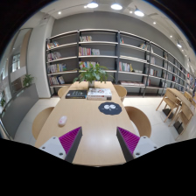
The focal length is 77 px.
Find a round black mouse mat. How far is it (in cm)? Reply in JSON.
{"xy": [109, 108], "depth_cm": 70.0}
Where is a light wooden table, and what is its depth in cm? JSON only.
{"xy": [92, 131], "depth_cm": 47.9}
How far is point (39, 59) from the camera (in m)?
1.641
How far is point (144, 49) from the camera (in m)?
1.661
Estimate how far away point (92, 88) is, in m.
0.972
